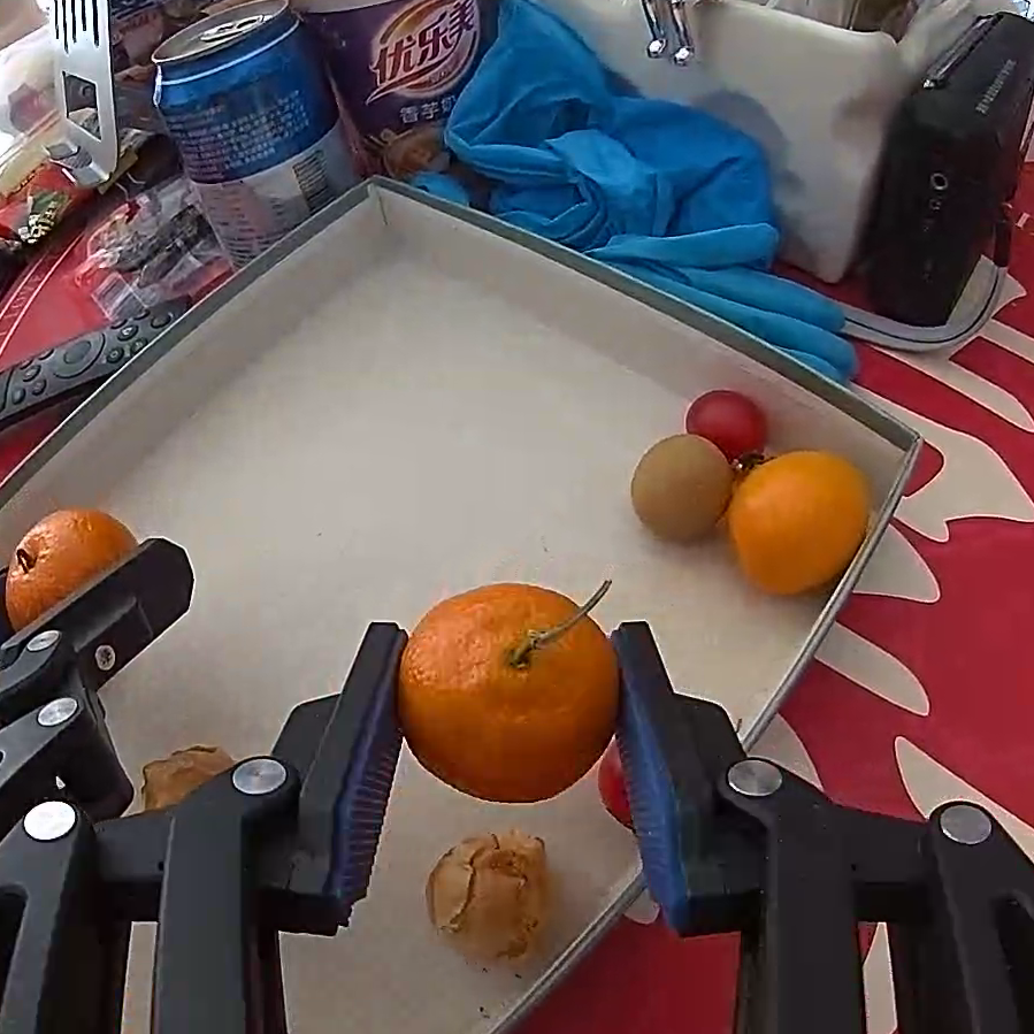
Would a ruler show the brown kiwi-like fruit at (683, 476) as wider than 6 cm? No.
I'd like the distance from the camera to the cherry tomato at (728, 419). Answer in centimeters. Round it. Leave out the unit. 19
